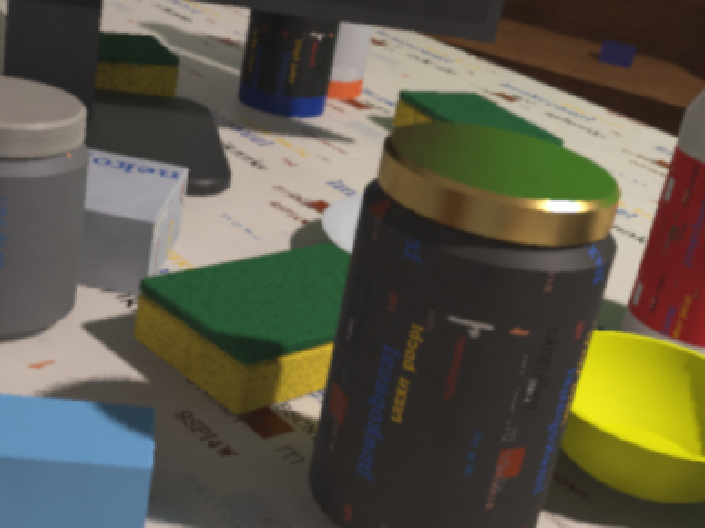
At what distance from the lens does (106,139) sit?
709 millimetres

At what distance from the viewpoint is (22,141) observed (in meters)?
0.447

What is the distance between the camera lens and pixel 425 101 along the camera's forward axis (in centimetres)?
86.3

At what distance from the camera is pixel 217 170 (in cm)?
69.4

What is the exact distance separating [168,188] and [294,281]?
3.66 inches

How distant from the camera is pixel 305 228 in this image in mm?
660

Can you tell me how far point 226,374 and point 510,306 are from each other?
0.488ft

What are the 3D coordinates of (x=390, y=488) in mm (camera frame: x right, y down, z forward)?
(12, 73, 378)

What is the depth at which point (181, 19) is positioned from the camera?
1098mm

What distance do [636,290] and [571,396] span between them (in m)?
0.220

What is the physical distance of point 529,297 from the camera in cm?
34.9

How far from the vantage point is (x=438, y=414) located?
364 mm

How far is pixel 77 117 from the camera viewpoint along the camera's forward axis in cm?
46.8

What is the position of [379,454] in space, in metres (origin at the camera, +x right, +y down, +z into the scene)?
(0.009, 0.061, 0.377)

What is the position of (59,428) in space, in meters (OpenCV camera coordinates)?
(-0.095, 0.053, 0.378)
